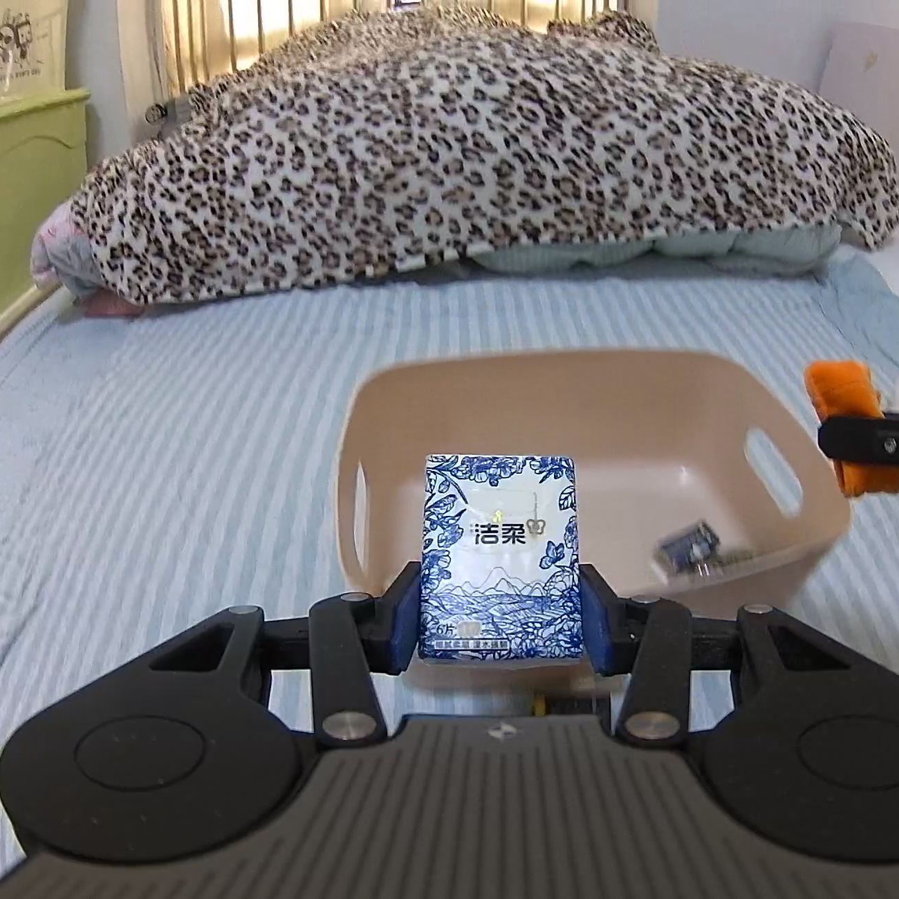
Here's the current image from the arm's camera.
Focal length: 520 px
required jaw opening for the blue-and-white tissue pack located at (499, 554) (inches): 1.7
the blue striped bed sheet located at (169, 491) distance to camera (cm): 39.7
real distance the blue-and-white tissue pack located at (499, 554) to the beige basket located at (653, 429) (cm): 31.0
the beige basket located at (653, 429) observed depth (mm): 420
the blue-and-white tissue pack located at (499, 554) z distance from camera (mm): 141
